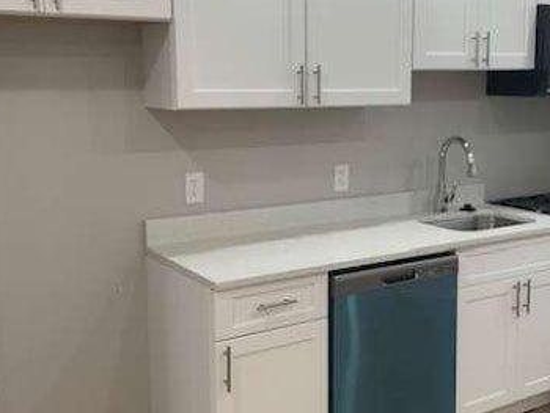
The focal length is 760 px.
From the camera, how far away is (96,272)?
9.79 ft

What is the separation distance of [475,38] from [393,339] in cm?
141

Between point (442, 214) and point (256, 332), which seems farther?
point (442, 214)

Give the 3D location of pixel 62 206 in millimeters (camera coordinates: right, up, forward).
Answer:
(-772, 2, 2889)

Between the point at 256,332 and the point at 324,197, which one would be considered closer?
the point at 256,332

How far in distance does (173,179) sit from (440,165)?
1371 mm

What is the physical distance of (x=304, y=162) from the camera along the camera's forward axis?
3.36 meters

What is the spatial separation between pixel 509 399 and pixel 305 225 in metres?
1.21

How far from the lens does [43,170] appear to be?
2.84 m

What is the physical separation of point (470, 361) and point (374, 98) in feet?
3.93

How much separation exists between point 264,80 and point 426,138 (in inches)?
45.1

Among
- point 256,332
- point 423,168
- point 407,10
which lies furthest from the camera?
point 423,168

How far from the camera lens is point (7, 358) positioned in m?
2.88

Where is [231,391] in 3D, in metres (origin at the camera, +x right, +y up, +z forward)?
(-0.14, -0.63, 2.63)

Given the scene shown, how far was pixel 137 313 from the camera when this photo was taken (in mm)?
3085

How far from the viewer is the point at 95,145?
114 inches

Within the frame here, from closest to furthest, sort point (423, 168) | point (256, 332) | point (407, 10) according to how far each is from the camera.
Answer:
point (256, 332) → point (407, 10) → point (423, 168)

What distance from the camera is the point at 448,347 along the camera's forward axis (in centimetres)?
309

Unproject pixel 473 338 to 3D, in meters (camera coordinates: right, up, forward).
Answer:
(0.85, -0.57, 3.20)

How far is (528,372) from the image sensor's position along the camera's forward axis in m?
3.38

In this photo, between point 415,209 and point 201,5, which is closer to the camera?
point 201,5

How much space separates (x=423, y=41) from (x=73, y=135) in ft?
4.84

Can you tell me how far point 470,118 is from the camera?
381cm
